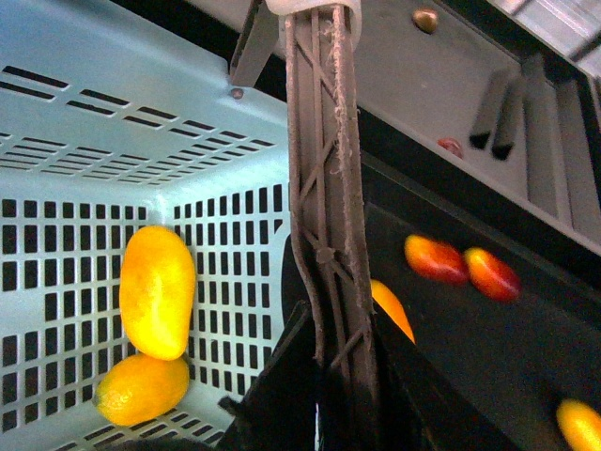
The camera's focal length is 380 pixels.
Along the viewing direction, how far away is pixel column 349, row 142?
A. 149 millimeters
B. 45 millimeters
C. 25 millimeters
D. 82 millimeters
D
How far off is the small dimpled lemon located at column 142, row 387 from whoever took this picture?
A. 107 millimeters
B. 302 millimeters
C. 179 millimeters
B
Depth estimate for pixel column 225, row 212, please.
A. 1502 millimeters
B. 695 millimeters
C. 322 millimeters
C
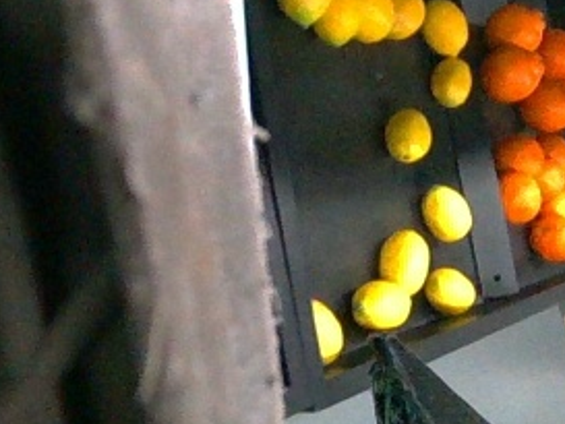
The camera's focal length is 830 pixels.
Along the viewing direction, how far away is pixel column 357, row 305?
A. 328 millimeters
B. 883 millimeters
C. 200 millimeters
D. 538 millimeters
B
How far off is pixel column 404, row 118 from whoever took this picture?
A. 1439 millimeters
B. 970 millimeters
B
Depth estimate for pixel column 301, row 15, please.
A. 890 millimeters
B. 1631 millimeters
A
